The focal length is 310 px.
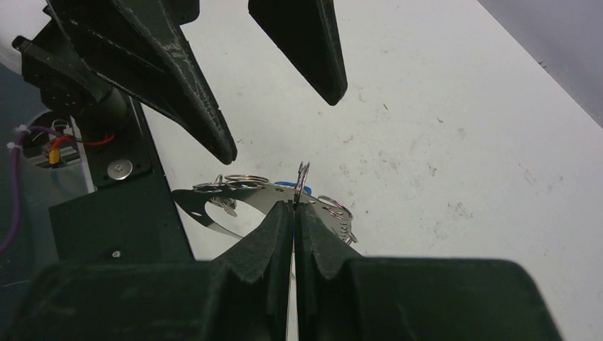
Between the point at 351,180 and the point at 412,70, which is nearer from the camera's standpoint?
the point at 351,180

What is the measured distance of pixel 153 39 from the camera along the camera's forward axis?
0.320 feet

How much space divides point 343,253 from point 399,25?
2.010 ft

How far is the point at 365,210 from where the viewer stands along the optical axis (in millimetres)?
416

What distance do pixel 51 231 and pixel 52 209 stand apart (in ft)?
0.09

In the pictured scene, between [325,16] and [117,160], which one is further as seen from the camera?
[117,160]

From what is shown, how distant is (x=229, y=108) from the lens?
18.06 inches

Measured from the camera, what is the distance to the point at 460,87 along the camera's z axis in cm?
53.9

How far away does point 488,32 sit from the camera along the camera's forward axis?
0.62 meters

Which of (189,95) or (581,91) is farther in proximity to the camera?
(581,91)

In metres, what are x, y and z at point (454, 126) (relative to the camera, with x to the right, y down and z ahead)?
(0.250, -0.070, 0.497)

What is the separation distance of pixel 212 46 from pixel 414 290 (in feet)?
1.78

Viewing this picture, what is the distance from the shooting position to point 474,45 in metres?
0.59

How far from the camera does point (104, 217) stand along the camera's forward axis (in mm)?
364

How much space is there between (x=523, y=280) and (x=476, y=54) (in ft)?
2.20

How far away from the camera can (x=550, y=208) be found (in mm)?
454

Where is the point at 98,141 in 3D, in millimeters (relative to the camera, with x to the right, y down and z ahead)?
(-260, -37, 396)
